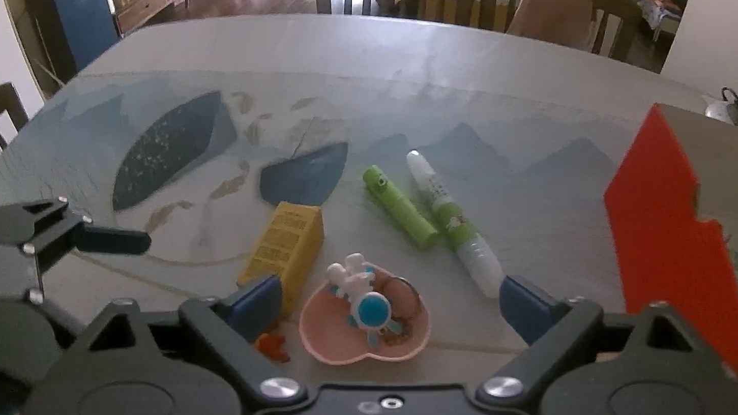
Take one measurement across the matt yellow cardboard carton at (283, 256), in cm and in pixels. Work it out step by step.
True span ≈ 3.9 cm
Edges: (256, 243), (311, 270)
Span in pixels = √((311 - 256)² + (270 - 243)²) = 61 px
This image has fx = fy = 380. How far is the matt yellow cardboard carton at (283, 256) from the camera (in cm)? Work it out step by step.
Distance from the camera = focal length · true span / span in pixels = 380 · 3.9 / 61 = 24.3 cm
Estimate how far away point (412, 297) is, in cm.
21.4
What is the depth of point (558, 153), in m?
0.337
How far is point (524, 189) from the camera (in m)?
0.304
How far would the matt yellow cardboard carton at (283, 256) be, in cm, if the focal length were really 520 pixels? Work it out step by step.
Distance from the camera = focal length · true span / span in pixels = 520 · 3.9 / 61 = 33.2 cm
